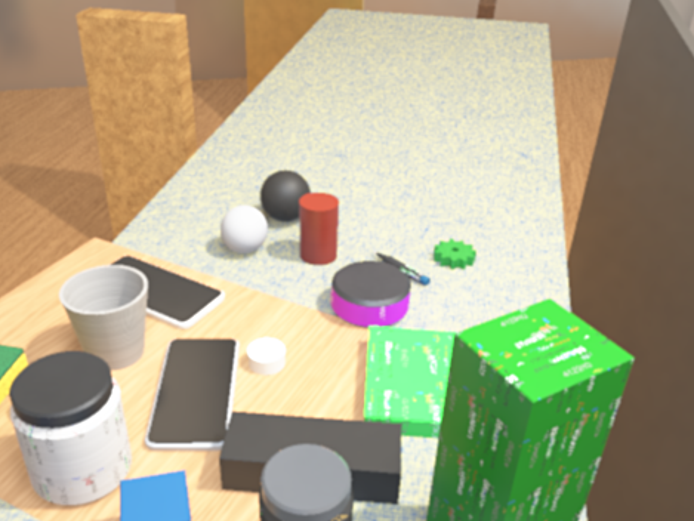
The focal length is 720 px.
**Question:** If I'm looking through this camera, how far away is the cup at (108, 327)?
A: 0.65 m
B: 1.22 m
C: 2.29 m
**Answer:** A

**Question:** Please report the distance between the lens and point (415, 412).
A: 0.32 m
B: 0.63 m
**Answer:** B

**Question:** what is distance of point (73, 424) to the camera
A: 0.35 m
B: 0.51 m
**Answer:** B

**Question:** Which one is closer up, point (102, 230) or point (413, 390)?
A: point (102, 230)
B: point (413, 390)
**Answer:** B

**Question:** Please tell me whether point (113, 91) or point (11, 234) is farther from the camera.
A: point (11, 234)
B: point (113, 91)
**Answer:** A

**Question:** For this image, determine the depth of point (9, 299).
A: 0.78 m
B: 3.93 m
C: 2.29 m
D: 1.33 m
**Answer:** A

